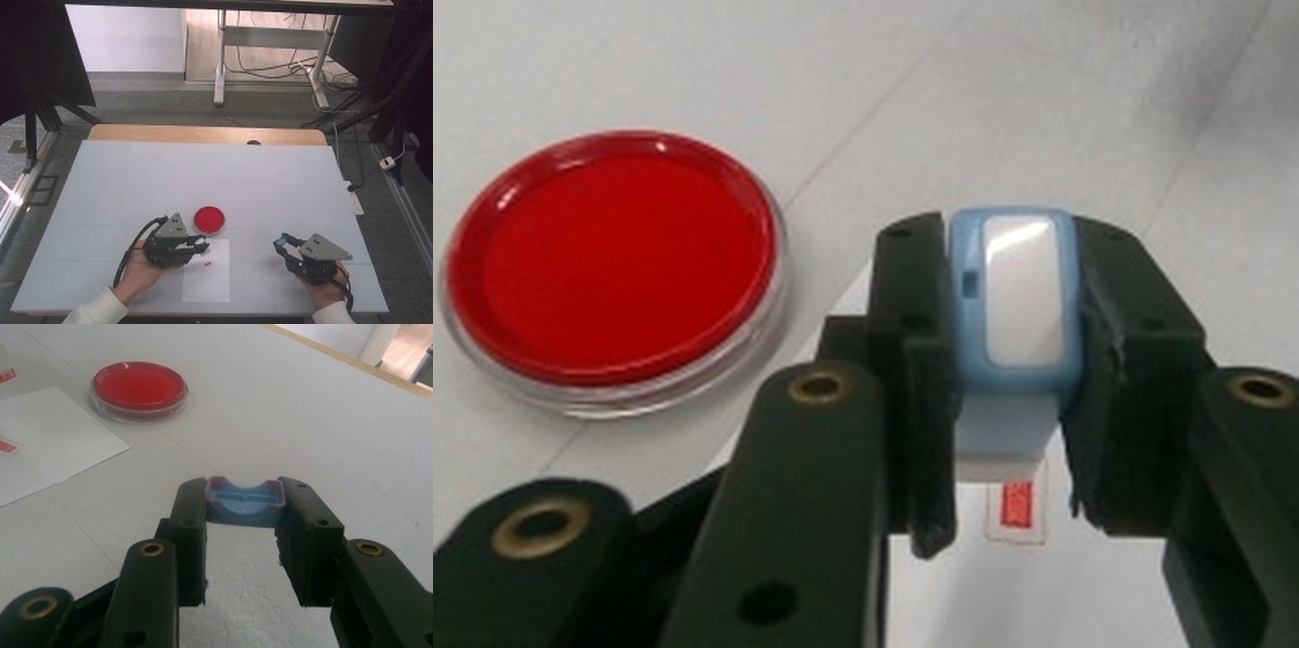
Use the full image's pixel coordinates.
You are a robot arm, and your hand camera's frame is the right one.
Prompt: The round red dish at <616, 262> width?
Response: ~7.4cm

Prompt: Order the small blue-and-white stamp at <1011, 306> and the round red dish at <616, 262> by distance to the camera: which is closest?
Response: the small blue-and-white stamp

